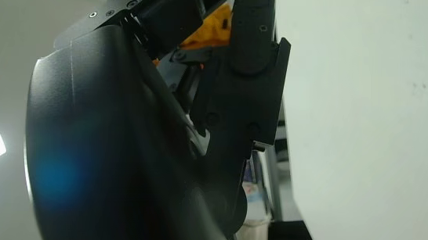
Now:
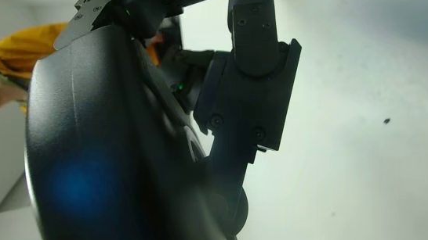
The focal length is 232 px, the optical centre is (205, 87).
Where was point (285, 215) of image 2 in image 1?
[417, 230]
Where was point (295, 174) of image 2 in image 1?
out of view
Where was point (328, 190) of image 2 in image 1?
out of view
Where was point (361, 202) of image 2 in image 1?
out of view
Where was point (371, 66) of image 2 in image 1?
out of view
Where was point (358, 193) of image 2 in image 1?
out of view
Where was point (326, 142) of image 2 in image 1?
out of view
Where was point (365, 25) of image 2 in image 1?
out of view
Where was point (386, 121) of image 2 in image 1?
out of view
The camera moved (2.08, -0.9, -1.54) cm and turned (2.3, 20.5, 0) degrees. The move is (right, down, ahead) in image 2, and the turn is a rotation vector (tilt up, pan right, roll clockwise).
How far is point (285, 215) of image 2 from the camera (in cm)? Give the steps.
Match in image 1: (417, 230)
Lens distortion: too large to triangulate
Estimated depth ≈ 31.4 cm
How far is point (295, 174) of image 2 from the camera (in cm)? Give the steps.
Match in image 1: out of view, so can't triangulate
Estimated depth ≈ 27.6 cm
